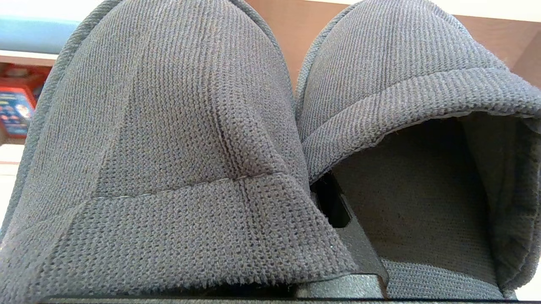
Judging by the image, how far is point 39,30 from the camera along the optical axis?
0.604 metres

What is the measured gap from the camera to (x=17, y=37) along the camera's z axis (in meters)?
0.611

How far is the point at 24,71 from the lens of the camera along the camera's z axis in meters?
0.845

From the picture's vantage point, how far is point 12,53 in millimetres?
624

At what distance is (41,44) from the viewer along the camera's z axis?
0.622 meters
